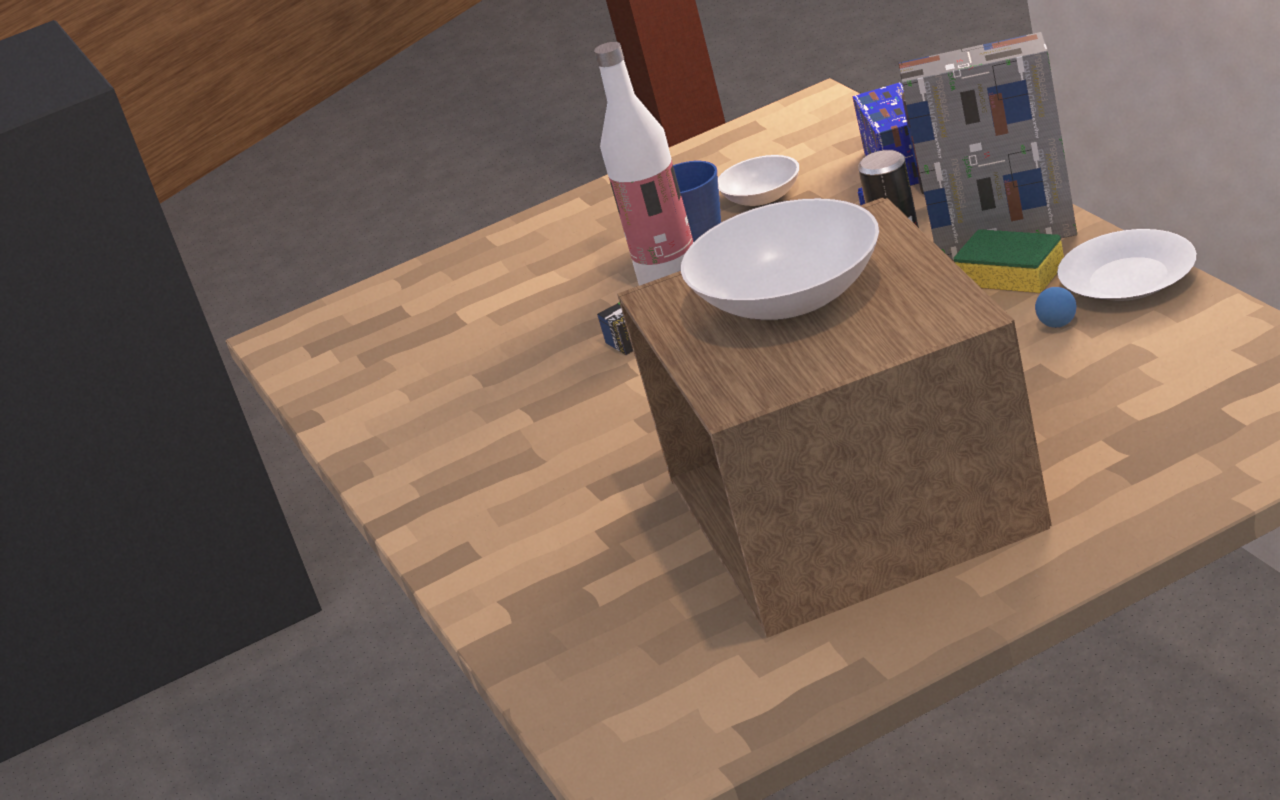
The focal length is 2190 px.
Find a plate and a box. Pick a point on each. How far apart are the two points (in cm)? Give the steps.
Plate: pixel (1127, 264), depth ~ 237.3 cm
Box: pixel (989, 141), depth ~ 240.6 cm
Difference in the image plane ~ 19.9 cm
Depth difference = 240.6 - 237.3 = 3.3 cm
Total distance = sqrt(difference in the image plane**2 + depth difference**2) = sqrt(19.9**2 + 3.3**2) = 20.2 cm
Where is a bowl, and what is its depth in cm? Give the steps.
Location: (759, 180)
Edge pixels: (719, 189), (797, 173)
Apparent size = sqrt((797 - 719)**2 + (189 - 173)**2) = 80 px
Physical size ~ 10.0 cm
Depth = focal length * physical size / apparent size = 2190 * 10.0 / 80 = 273.8 cm
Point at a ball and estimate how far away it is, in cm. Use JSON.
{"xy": [1055, 307], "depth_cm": 227.8}
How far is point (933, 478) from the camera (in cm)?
195.0
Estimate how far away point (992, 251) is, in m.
2.401
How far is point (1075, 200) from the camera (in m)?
3.224
